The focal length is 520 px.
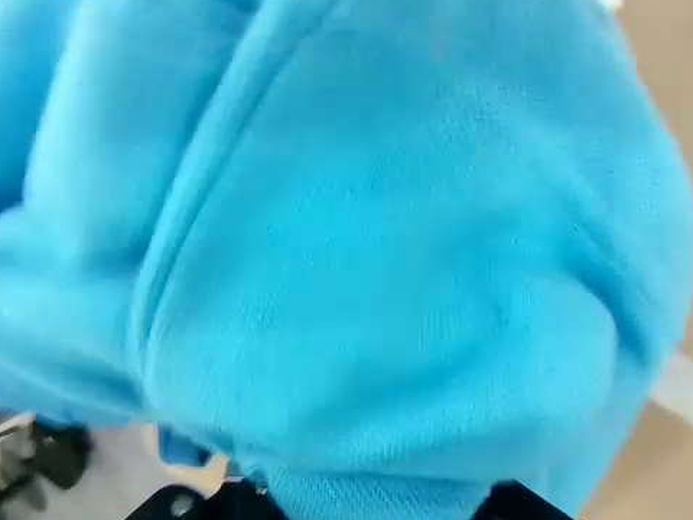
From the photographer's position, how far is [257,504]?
92 mm

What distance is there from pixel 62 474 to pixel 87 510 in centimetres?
30.6

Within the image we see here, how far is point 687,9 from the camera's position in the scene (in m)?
0.206

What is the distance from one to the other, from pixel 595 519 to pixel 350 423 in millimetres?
293

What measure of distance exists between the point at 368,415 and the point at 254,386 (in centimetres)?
2.0

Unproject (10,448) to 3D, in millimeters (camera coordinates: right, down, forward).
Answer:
(-1594, 868, 2007)

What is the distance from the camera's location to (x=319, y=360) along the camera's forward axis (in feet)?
0.289

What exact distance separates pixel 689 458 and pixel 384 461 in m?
0.278

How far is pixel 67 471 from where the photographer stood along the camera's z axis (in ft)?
5.820

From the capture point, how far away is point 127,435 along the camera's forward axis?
5.618 feet

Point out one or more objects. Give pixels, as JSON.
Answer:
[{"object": "turquoise garment", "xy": [374, 227]}]

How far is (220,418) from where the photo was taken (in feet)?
0.292

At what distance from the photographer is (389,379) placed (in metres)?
0.088

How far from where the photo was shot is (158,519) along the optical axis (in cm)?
8.6

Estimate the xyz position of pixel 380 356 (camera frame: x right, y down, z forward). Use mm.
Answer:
(6, 16, 89)
